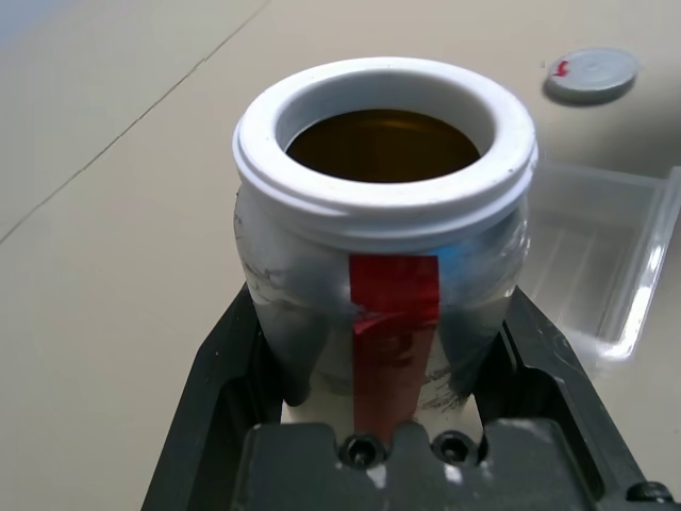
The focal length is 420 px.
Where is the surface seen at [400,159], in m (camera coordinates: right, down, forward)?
(0.012, -0.021, 0.090)

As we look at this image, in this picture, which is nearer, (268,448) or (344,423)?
(268,448)

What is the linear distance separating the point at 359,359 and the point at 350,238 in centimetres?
2.3

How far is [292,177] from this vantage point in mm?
61

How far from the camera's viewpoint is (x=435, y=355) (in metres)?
0.073

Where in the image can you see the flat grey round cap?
[592, 73]

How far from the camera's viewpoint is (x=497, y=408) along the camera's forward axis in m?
0.086

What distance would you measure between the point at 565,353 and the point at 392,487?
43mm

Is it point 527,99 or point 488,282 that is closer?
point 488,282

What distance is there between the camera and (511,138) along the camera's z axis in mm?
65

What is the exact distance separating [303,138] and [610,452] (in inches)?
2.93

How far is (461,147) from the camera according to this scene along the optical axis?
0.082 m

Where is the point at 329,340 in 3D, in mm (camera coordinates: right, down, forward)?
(-2, 14, 71)

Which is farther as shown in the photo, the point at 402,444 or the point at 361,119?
the point at 361,119

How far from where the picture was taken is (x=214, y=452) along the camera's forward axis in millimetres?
69

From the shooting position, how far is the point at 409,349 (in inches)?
2.75

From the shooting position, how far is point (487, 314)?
0.072 metres
